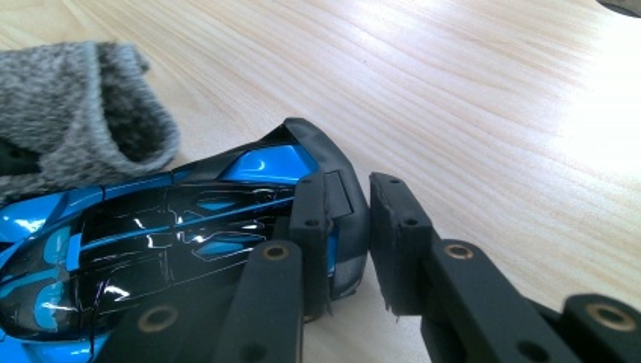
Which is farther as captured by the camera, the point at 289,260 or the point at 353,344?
the point at 353,344

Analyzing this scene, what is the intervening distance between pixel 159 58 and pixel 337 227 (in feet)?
0.558

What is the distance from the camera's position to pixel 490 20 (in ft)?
0.690

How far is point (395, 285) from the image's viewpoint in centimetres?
7.7

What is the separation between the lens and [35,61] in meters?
0.102

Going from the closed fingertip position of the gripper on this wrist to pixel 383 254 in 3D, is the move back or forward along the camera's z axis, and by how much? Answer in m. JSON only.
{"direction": "back", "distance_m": 0.029}

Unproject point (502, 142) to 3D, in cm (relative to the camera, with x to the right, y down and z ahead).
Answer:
(8.9, -1.9, 15.9)

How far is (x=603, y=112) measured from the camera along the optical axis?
16.9 cm

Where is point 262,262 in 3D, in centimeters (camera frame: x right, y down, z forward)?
(-1.2, 1.6, 6.6)

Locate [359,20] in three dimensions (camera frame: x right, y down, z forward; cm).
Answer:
(2.5, -10.4, 21.2)

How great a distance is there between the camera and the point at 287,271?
0.063m

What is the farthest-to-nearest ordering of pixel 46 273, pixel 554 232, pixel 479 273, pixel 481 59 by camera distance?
pixel 481 59, pixel 554 232, pixel 46 273, pixel 479 273

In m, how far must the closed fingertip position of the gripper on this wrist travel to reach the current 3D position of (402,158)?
0.055

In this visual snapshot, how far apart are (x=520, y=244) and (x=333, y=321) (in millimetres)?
82

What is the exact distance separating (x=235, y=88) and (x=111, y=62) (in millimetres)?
78

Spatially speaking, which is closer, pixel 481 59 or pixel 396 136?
pixel 396 136

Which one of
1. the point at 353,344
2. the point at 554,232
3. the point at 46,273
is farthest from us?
the point at 554,232

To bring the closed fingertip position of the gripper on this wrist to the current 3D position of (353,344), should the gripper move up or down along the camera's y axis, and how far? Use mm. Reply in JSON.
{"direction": "down", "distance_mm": 50}

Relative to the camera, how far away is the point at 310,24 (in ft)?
0.689

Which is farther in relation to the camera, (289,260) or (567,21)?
(567,21)

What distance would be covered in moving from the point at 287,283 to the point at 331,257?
0.027m

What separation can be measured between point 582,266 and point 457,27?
6.03 inches

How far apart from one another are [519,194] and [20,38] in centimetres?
30.0

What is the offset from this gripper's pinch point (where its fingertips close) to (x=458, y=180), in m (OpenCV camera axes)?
(0.054, -0.007, 0.036)

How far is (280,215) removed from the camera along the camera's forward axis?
3.61 inches

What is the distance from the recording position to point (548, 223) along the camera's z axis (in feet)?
0.451

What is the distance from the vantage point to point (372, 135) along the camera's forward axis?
0.533 ft
